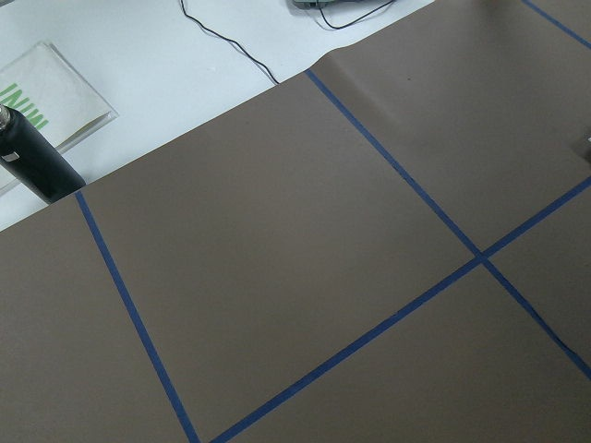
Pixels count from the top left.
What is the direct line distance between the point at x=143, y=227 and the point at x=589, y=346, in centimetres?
56.7
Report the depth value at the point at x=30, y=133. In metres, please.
0.621
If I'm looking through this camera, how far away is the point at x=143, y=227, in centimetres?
58.9
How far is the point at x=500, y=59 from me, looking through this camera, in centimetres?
68.3
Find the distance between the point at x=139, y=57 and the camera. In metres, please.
0.885
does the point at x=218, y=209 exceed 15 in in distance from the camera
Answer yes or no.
Yes.
